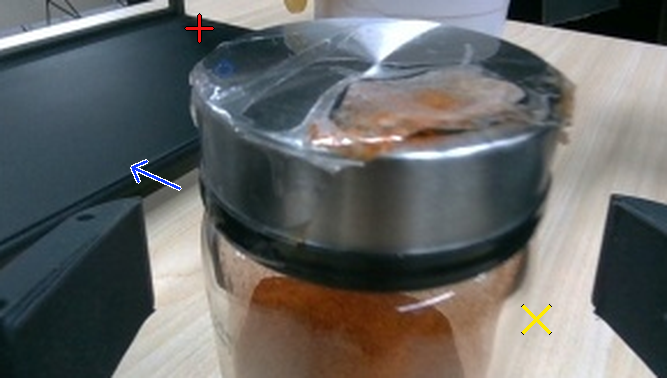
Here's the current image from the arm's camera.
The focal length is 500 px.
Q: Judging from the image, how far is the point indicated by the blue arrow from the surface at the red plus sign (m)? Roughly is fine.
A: 0.26 m.
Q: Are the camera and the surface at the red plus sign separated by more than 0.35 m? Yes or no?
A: Yes.
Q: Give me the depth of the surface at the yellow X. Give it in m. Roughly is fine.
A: 0.21 m.
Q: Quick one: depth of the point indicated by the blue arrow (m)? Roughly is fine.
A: 0.29 m.
